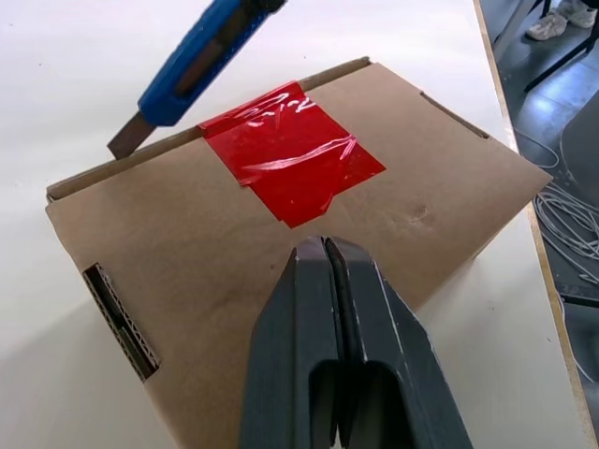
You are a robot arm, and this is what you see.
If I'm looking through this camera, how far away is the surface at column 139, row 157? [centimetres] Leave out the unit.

12.9

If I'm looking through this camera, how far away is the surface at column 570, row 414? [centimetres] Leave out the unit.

13.3

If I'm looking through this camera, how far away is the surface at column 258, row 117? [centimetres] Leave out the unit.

14.5

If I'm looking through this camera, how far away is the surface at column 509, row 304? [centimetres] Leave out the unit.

15.7

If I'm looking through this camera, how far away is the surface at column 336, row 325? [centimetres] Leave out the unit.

6.3

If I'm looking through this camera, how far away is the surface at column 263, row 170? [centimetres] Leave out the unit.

12.7

